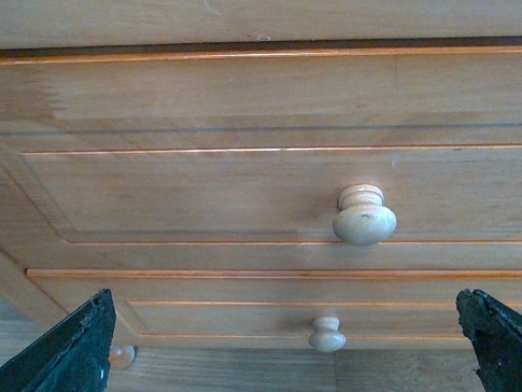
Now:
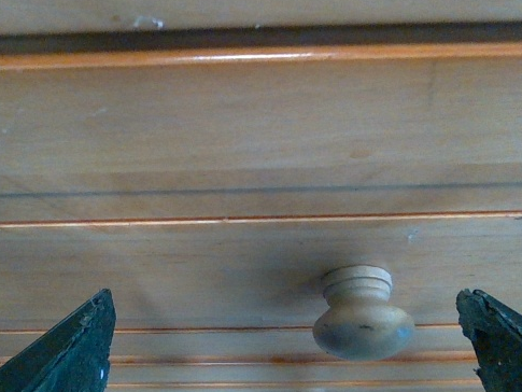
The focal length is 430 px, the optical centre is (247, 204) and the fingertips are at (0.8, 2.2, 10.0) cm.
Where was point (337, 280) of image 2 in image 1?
[348, 193]
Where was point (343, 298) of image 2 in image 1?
[351, 203]
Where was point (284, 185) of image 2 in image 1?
[320, 125]
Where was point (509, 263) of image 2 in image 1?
[457, 184]
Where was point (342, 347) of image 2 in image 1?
[350, 232]
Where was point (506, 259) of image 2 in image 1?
[455, 180]
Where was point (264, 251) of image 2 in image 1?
[303, 172]
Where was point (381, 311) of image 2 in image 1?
[375, 207]
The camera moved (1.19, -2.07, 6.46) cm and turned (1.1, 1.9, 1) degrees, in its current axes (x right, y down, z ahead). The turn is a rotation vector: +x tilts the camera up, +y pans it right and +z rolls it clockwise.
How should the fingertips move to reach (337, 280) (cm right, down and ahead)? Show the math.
Match in image 1: (348, 193)
Lens distortion: small
Corrected for the turn = (348, 193) rotated by (-1.1, -1.9, -1) degrees = (333, 200)
Shift in y = 200 - 280 = -80 px
Pixels from centre = 200 - 204 = -4 px
Depth = (focal length × move down - pixels from centre × move ahead) / shift = (430 × (-2.07) - (-4) × 6.46) / (-80) = (-890.1 - (-25.84)) / (-80) = -864.26 / (-80) = 10.8 cm
Right of the camera = (x - centre x) × depth / focal length = (337 - 247) × 10.8 / 430 = 2.3 cm
Down from the camera = (y - centre y) × depth / focal length = (280 - 204) × 10.8 / 430 = 1.9 cm
Offset = (right, down, depth) - fingertips = (2.3, 1.9, 10.8) - (0.8, 2.2, 10.0) = (1.5, -0.3, 0.8) cm
Between the fingers? maybe
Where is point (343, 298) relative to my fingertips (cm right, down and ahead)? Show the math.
Match in image 1: (351, 203)
Lens distortion: small
Corrected for the turn = (351, 203) rotated by (-1.1, -1.9, -1) degrees = (336, 210)
Shift in y = 210 - 298 = -88 px
Pixels from centre = 210 - 204 = 6 px
Depth = (focal length × move down - pixels from centre × move ahead) / shift = (430 × (-2.07) - 6 × 6.46) / (-88) = (-890.1 - 38.76) / (-88) = -928.86 / (-88) = 10.6 cm
Right of the camera = (x - centre x) × depth / focal length = (343 - 247) × 10.6 / 430 = 2.4 cm
Down from the camera = (y - centre y) × depth / focal length = (298 - 204) × 10.6 / 430 = 2.3 cm
Offset = (right, down, depth) - fingertips = (2.4, 2.3, 10.6) - (0.8, 2.2, 10.0) = (1.6, 0.1, 0.6) cm
Between the fingers? yes
